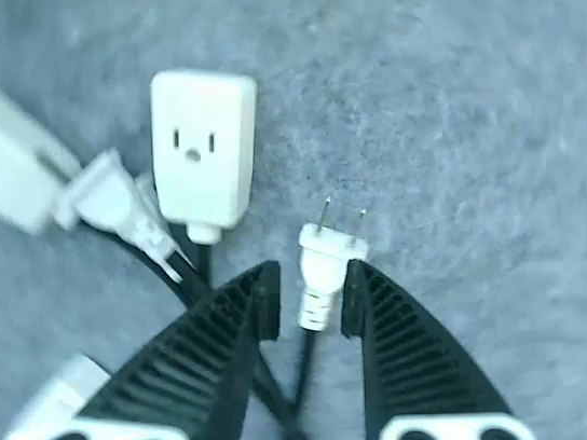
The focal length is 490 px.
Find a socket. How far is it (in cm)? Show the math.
Location: (202, 147)
Endpoints: (203, 71), (203, 243)
Span in pixels = 243 - 71 = 172 px
Physical span: about 5.8 cm
Distance from the camera = focal length * physical span / span in pixels = 490 * 5.8 / 172 = 16.5 cm
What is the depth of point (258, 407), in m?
0.204
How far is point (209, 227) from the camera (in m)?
0.166
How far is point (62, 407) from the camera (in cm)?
19.2
